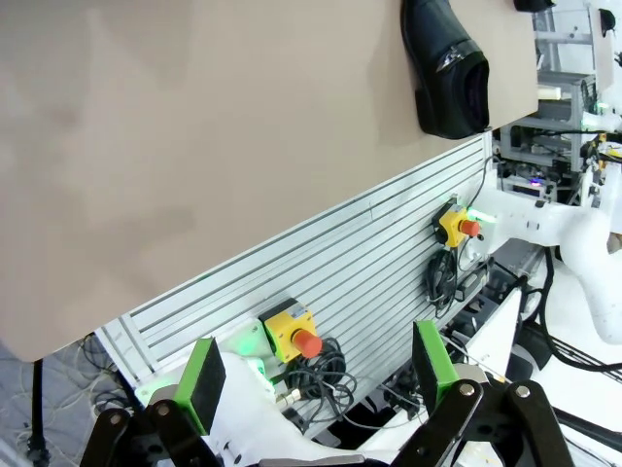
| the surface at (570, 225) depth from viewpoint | 68.2 cm |
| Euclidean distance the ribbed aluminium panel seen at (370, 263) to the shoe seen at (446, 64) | 43.4 cm |
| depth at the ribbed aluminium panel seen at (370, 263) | 73.3 cm |
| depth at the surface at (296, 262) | 61.1 cm |
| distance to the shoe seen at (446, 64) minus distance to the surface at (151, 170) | 11.6 cm |
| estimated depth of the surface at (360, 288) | 73.5 cm |
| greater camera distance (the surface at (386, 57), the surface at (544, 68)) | the surface at (544, 68) |
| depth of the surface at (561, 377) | 226.9 cm |
